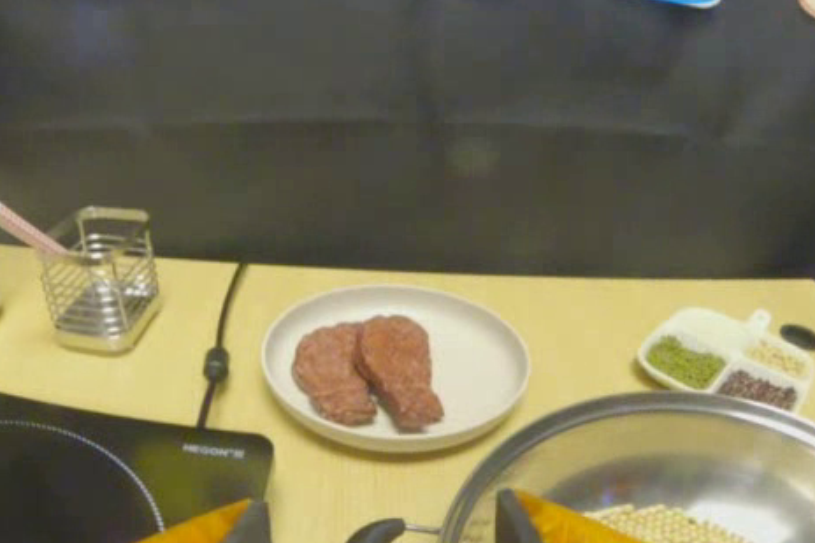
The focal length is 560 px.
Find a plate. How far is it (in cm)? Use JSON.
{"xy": [478, 350], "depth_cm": 48.1}
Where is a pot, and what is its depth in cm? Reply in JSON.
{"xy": [735, 461], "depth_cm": 28.6}
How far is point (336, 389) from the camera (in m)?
0.41
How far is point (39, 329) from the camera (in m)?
0.47
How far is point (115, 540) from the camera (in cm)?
20.8
